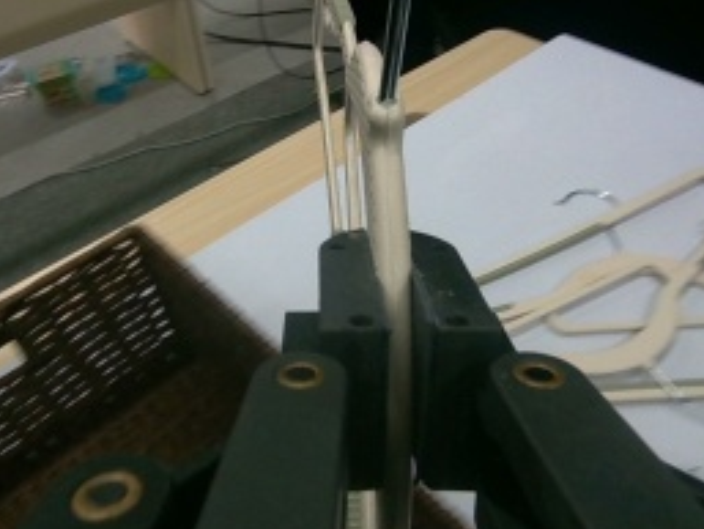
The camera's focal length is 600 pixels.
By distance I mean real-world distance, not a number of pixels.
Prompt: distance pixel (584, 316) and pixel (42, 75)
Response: 192.4 centimetres

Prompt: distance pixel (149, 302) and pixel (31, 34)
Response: 135.2 centimetres

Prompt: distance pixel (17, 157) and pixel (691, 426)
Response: 179.6 centimetres

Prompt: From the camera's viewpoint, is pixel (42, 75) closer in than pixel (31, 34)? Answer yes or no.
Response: No

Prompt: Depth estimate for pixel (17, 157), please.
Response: 167.4 centimetres

